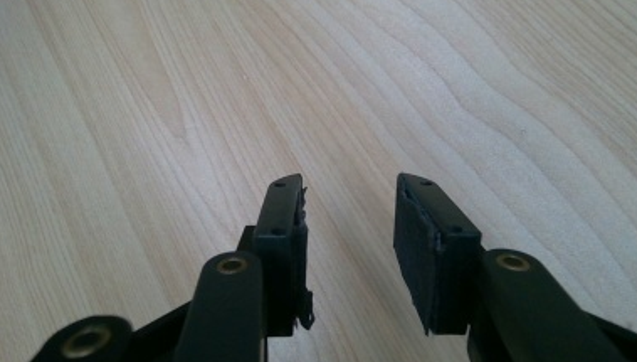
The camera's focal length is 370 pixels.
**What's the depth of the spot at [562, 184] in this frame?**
Looks like 138 mm.

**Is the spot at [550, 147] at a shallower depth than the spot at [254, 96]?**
Yes

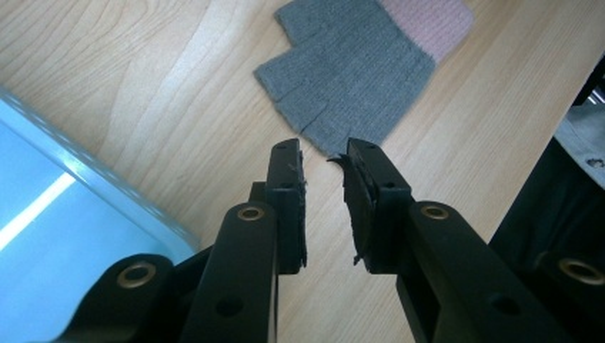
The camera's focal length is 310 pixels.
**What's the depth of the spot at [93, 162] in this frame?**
Looks like 156 mm.

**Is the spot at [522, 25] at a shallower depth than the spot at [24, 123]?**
No

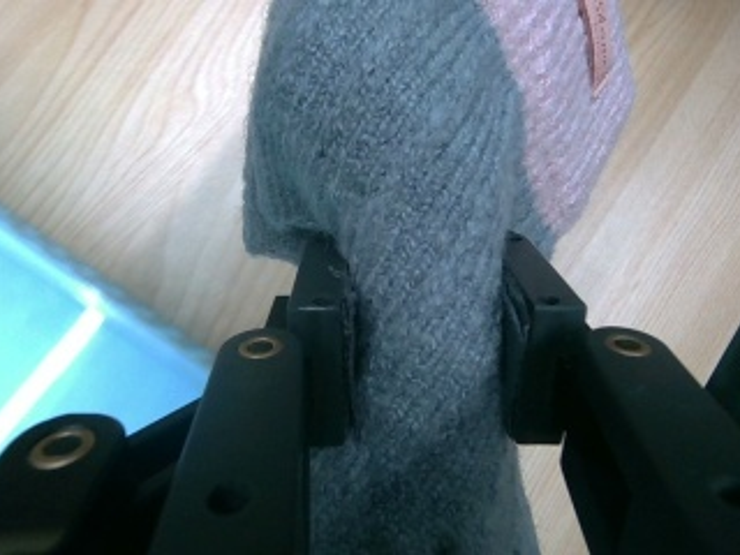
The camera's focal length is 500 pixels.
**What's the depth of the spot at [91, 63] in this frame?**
Looks like 244 mm.

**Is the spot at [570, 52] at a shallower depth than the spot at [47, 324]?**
Yes

